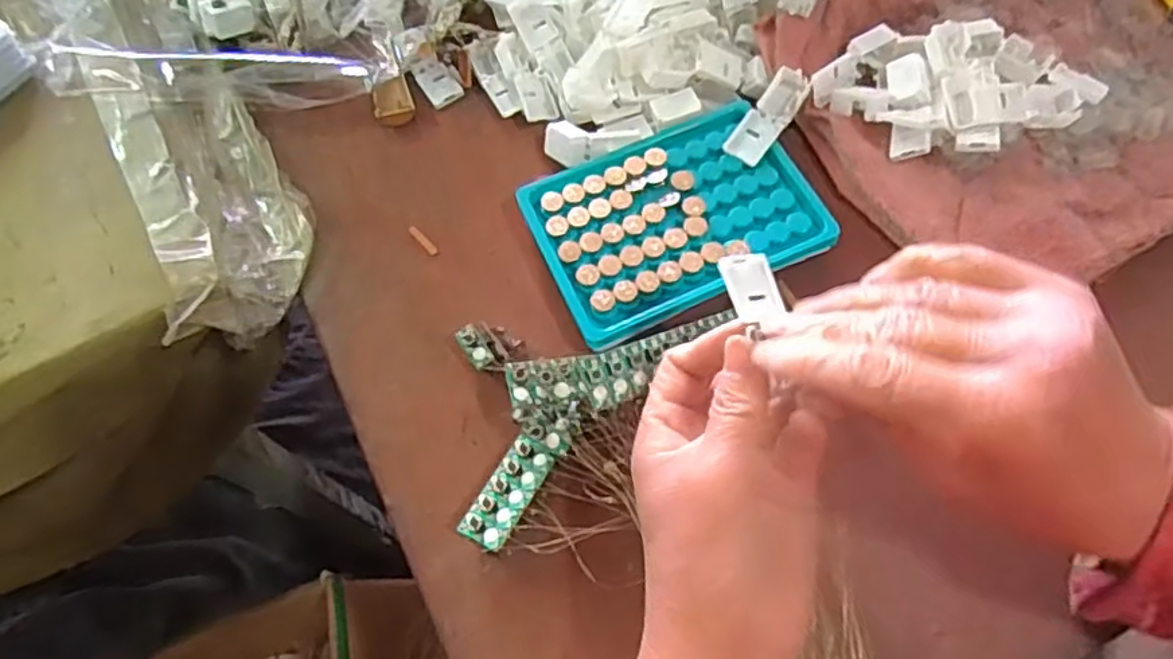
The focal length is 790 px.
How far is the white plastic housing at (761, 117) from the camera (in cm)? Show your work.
Opposite edges: (801, 71), (736, 158)
Actual size ≈ 5.6 cm
Size in pixels = √((801 − 736)² + (158 − 71)²) = 109 px
Depth = focal length × actual size ÷ size in pixels = 790 × 5.6 ÷ 109 = 40.6 cm
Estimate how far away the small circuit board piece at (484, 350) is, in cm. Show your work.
Opposite edges: (457, 344), (523, 344)
Actual size ≈ 3.2 cm
Size in pixels = 523 − 457 = 66 px
Depth = focal length × actual size ÷ size in pixels = 790 × 3.2 ÷ 66 = 38.3 cm
